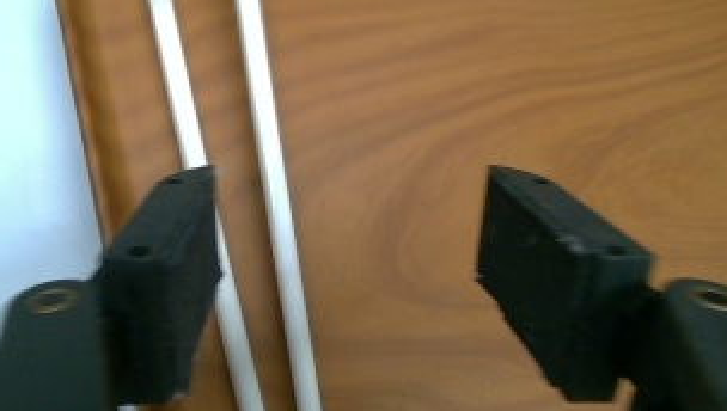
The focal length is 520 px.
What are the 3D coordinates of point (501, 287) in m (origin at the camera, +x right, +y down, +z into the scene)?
(0.025, 0.015, 0.097)

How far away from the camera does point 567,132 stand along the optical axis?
18.7 centimetres

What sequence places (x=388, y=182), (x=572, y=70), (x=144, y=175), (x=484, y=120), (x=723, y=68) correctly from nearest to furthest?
(x=144, y=175) → (x=388, y=182) → (x=484, y=120) → (x=572, y=70) → (x=723, y=68)

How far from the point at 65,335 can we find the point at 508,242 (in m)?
0.071

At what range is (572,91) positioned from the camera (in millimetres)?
197

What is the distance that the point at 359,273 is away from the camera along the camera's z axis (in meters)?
0.143

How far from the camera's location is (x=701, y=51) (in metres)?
0.229

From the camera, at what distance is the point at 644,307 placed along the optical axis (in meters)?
0.077

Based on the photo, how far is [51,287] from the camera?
69 mm

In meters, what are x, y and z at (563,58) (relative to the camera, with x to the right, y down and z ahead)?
(0.074, -0.055, 0.202)

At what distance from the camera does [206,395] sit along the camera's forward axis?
0.119 metres

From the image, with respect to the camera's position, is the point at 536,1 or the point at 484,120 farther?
the point at 536,1

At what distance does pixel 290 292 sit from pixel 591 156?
0.117 meters

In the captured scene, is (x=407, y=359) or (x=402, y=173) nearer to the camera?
(x=407, y=359)

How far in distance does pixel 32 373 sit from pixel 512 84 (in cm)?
17.2

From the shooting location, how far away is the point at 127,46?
14.9 cm

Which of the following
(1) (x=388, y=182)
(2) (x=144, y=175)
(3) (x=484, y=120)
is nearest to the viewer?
(2) (x=144, y=175)

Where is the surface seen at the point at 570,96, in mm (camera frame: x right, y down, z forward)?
(74, -39, 195)

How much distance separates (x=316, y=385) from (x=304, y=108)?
0.265 feet

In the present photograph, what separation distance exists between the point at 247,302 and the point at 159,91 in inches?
2.62

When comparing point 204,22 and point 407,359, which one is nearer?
point 407,359

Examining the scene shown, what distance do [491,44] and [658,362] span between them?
0.480 ft

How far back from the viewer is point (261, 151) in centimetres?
14.7
